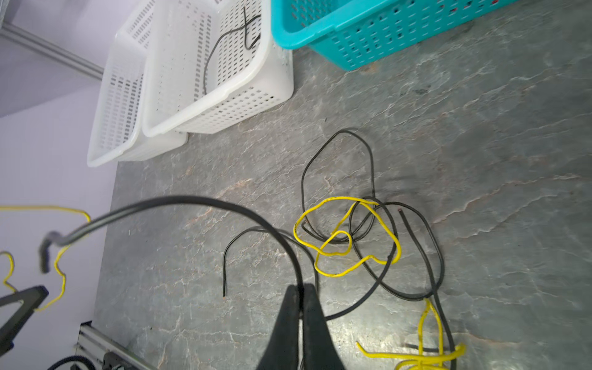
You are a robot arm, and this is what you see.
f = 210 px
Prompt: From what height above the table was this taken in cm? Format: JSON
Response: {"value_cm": 23.2}

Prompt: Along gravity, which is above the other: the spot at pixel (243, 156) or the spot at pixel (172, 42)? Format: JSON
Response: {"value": "spot at pixel (172, 42)"}

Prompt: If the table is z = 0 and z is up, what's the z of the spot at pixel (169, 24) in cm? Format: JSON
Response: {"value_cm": 8.8}

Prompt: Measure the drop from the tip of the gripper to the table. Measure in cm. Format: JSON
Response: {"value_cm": 14.6}

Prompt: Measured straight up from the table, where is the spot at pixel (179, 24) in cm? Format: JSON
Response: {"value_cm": 7.4}

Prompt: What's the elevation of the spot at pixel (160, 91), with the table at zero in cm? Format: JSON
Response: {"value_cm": 9.0}

